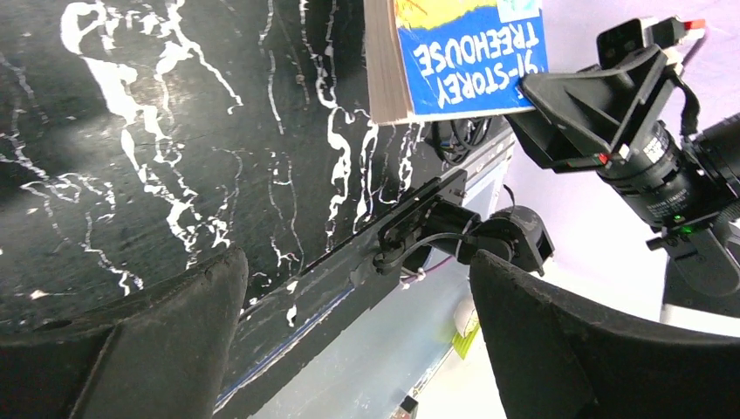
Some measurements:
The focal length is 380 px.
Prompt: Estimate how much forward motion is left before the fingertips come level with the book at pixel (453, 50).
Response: 0.152 m

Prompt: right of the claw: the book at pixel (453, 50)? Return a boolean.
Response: True

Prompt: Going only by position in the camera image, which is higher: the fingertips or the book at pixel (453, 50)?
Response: The book at pixel (453, 50)

